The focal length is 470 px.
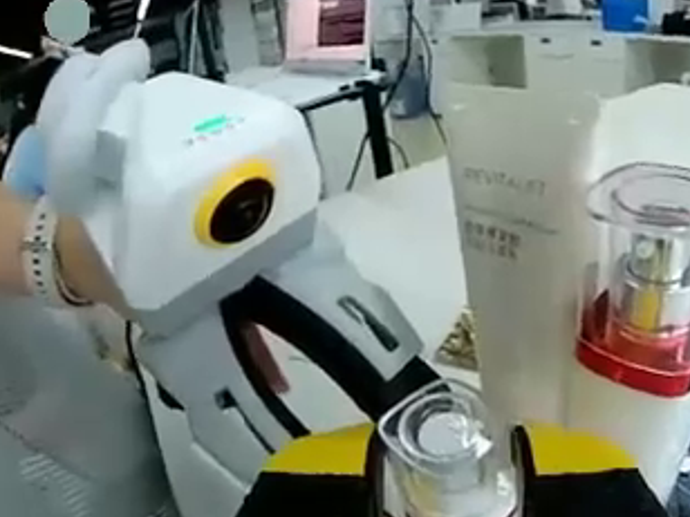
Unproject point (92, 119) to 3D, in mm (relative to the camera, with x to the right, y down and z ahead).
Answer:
(-73, -36, 116)

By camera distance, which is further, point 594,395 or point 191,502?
point 191,502

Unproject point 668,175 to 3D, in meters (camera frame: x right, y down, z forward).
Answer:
(0.082, -0.020, 0.099)

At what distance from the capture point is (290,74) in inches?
32.46

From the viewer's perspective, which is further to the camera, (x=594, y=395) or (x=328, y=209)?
(x=328, y=209)

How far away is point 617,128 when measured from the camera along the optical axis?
64.6cm

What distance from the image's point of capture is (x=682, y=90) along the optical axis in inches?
31.90

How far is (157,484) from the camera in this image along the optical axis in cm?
26.3

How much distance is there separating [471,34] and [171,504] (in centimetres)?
348.3

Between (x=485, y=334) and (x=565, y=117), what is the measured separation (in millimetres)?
85

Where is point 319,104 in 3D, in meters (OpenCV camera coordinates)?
(-0.040, -0.209, 0.625)

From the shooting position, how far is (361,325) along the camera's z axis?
0.560 ft

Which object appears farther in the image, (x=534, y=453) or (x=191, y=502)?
(x=191, y=502)

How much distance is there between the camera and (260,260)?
0.519 feet

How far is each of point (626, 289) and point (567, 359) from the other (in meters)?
0.034

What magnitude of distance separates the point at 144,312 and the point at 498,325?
0.114 m

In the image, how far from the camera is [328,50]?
0.721m

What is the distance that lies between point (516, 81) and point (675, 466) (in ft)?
12.480

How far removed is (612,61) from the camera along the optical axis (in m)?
2.122

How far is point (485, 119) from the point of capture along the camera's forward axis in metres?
0.130

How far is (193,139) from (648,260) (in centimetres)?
11.5

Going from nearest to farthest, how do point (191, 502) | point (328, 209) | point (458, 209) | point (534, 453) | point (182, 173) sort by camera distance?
1. point (534, 453)
2. point (182, 173)
3. point (458, 209)
4. point (191, 502)
5. point (328, 209)

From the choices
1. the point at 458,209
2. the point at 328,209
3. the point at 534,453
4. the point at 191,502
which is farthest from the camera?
the point at 328,209
